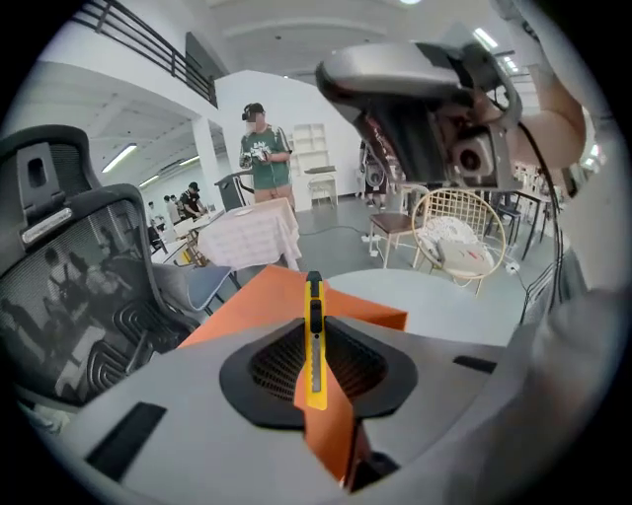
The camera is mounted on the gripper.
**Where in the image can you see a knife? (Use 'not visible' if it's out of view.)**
column 312, row 302

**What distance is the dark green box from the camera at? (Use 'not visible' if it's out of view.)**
not visible

